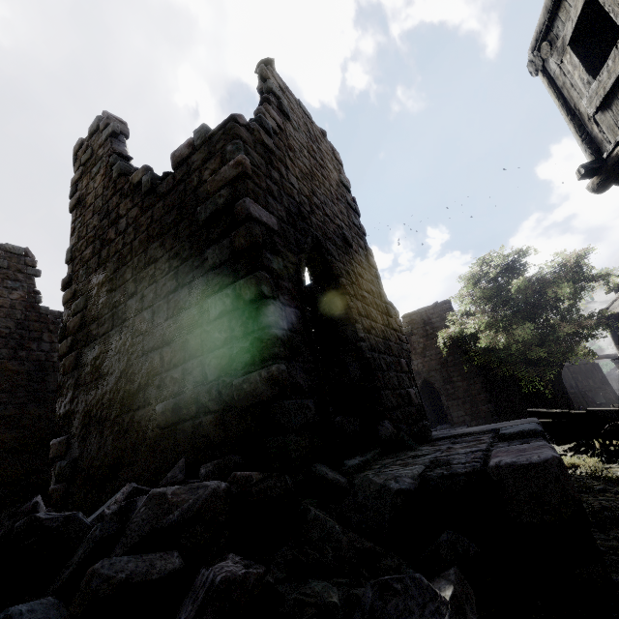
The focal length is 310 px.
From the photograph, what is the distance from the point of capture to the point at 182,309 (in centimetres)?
491

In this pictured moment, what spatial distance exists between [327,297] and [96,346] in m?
4.77

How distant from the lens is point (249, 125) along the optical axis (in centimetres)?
558

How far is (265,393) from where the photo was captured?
3.64m

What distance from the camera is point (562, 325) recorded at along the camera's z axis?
14.9 meters

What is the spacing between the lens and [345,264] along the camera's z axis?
7367mm

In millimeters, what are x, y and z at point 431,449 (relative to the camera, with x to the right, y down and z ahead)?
(1796, 2051, 4543)

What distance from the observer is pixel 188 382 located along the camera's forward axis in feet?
14.7

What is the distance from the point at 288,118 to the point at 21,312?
13.1m

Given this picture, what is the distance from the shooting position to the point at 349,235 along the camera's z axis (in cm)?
827

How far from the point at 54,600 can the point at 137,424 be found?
3553 mm

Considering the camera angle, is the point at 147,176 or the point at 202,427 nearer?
the point at 202,427

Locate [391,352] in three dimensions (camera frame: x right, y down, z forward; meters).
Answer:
(2.08, 1.09, 7.86)

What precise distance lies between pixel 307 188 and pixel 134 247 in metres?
3.84

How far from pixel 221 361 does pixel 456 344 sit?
24.7 metres

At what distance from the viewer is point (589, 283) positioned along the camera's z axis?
18312 millimetres

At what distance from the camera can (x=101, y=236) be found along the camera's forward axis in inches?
280

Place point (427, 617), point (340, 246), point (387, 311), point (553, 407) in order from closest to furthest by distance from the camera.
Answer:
point (427, 617) < point (340, 246) < point (387, 311) < point (553, 407)

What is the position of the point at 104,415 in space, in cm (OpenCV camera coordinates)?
(-365, 189, 552)

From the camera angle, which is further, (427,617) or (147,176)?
(147,176)

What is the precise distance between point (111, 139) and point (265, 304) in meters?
7.42

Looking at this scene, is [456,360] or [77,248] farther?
[456,360]

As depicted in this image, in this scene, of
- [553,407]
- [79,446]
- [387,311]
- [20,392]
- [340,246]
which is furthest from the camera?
[553,407]
